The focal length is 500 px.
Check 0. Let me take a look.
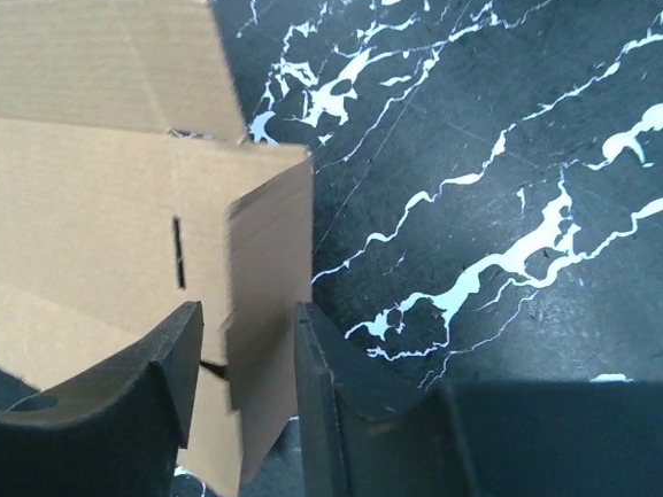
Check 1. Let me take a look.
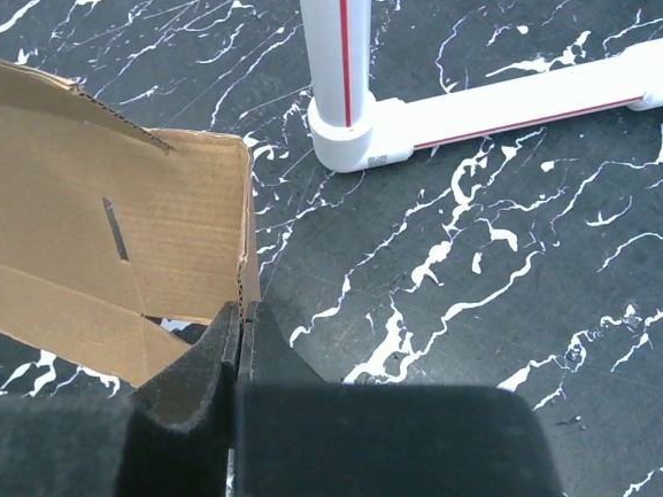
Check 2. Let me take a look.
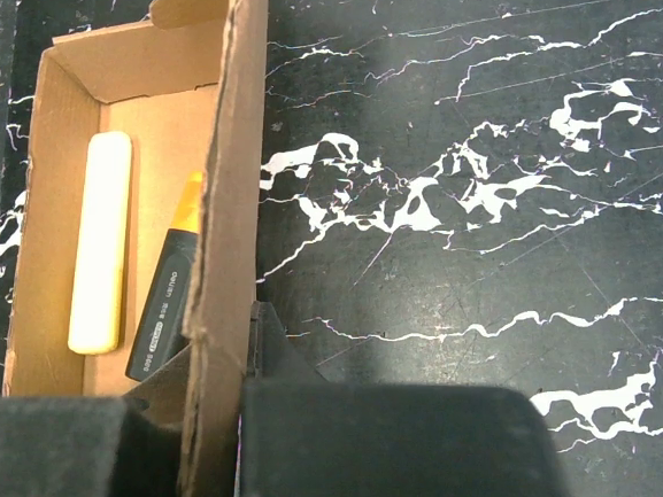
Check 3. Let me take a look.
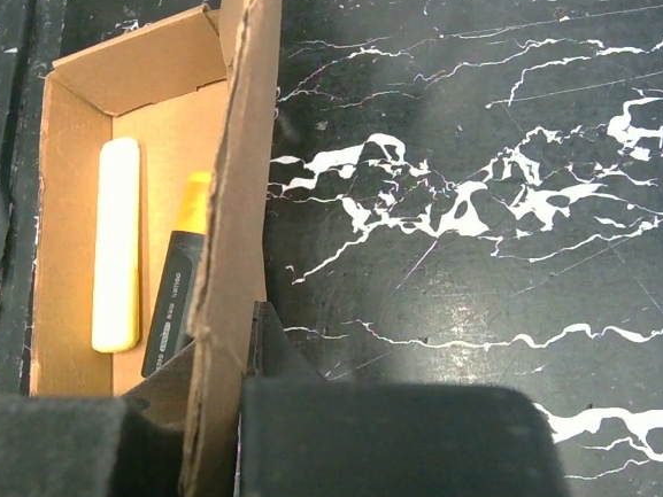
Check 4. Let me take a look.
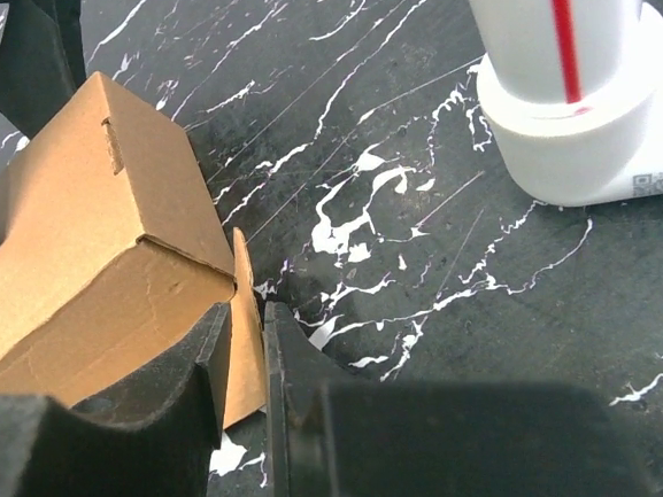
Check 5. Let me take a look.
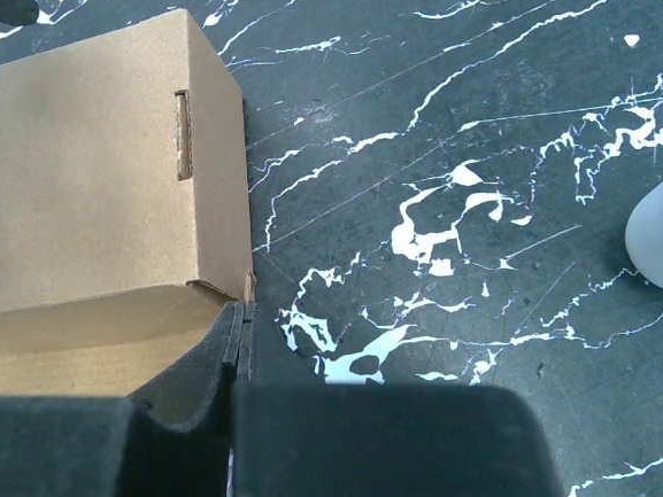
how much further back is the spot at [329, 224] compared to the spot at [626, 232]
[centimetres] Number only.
2.7
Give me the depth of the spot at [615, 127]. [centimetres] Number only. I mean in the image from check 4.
10.3
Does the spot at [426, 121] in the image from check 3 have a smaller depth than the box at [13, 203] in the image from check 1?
no
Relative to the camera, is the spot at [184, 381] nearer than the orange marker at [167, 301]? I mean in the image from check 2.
yes
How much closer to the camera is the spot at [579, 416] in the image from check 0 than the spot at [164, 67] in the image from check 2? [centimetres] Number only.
21.3
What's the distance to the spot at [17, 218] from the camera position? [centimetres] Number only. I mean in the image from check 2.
27.4
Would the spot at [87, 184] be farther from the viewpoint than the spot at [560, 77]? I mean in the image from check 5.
no
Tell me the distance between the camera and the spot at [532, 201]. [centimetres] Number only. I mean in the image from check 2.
24.8
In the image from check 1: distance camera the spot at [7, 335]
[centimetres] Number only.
26.6
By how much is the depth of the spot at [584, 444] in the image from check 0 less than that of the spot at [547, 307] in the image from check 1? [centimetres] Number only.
22.8
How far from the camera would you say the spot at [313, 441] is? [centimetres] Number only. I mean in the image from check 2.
3.1
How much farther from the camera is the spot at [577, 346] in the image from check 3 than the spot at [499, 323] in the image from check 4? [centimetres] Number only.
8.7
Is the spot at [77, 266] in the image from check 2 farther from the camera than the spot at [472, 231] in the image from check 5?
yes
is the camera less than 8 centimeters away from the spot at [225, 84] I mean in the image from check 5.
no
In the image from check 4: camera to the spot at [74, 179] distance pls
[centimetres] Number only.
17.1
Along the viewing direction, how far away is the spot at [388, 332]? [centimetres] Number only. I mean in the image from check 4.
15.4
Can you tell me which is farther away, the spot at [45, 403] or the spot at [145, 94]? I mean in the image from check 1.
spot at [145, 94]
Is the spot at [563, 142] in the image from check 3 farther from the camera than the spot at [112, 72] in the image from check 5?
yes
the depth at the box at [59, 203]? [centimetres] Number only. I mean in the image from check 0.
19.9
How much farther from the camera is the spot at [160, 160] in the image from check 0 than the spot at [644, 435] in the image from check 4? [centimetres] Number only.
5.2
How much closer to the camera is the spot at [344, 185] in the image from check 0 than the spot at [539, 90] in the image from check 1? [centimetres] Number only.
5.6
